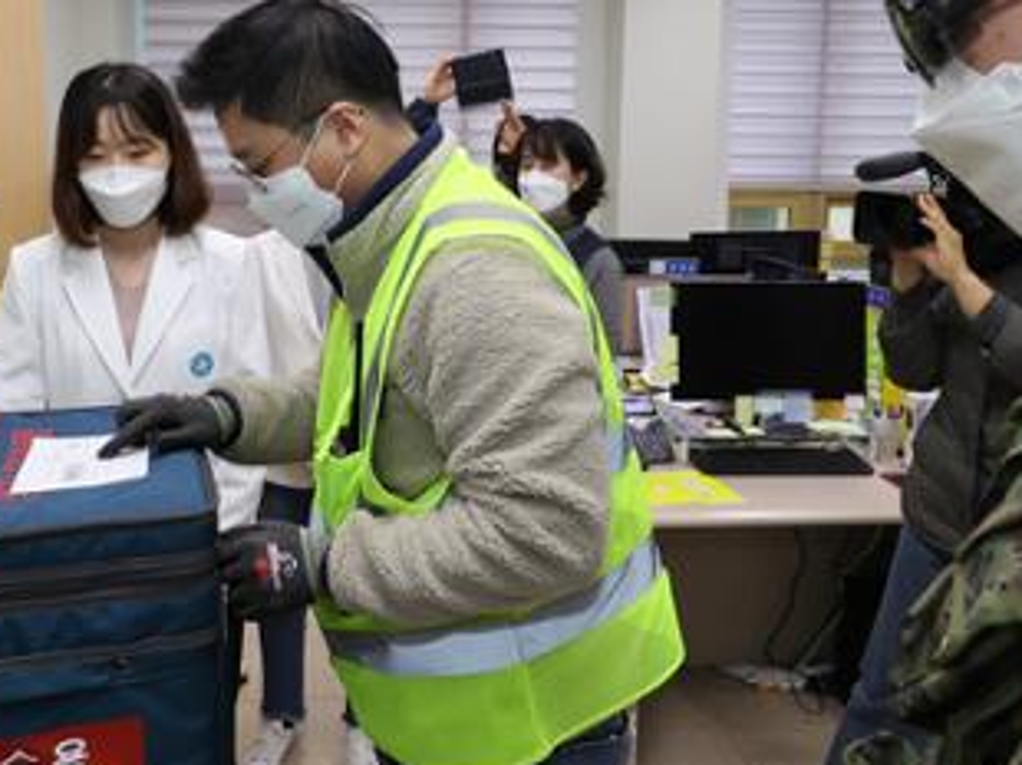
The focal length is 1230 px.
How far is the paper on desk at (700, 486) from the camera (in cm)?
287.4
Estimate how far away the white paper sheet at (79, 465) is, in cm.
118.2
